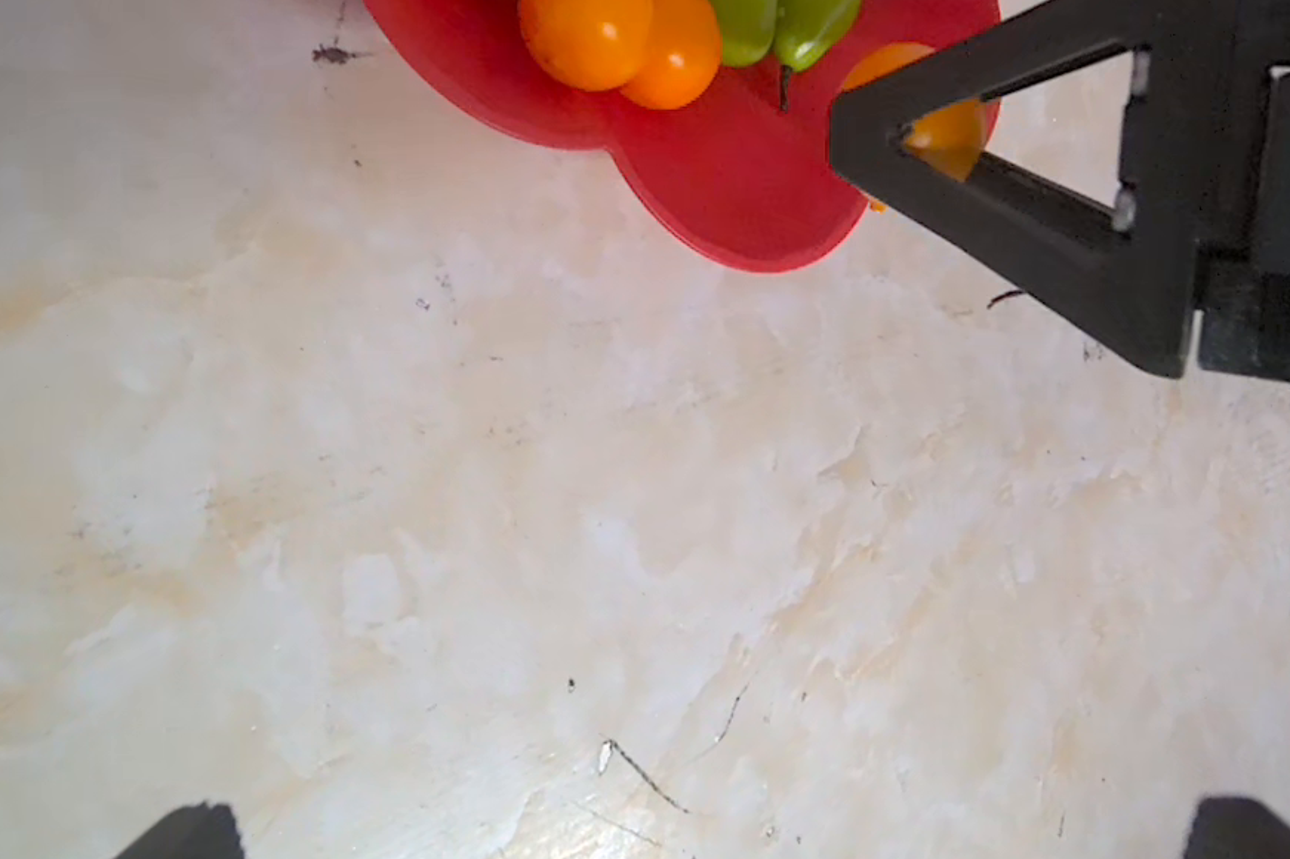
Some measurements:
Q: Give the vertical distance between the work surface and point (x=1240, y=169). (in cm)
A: 16.9
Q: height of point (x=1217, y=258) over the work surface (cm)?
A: 16.1
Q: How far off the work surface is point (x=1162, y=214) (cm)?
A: 15.6
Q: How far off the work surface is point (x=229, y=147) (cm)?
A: 0.0
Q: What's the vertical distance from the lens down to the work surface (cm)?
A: 23.4
